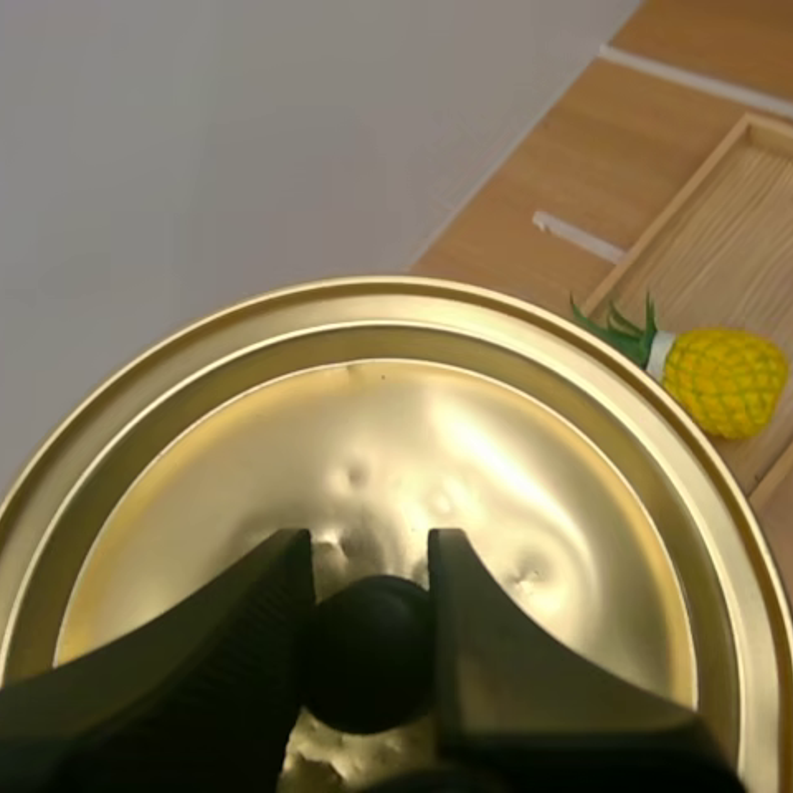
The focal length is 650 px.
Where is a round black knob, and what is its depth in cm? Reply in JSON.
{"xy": [367, 648], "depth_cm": 11.6}
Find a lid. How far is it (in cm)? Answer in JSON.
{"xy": [367, 412], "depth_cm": 15.0}
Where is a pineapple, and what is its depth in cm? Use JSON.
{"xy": [727, 375], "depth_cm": 34.3}
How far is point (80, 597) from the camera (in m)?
0.14
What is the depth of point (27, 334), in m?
0.33
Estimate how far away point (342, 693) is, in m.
0.12
